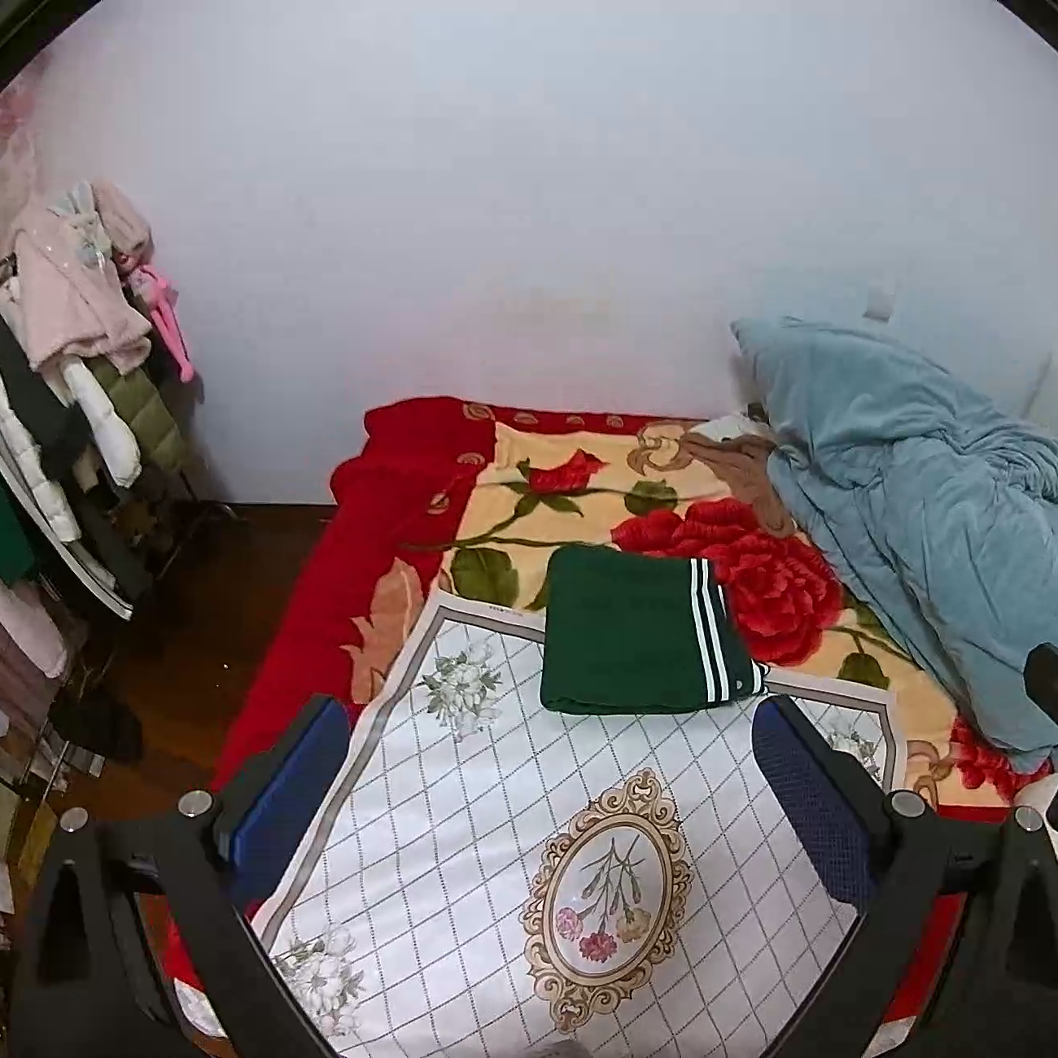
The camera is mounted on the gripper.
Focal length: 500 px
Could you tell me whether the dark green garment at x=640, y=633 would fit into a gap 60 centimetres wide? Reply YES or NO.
YES
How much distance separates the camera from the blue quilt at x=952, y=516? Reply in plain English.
Somewhere near 75.4 centimetres.
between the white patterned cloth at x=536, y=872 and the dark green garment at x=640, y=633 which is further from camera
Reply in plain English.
I think the dark green garment.
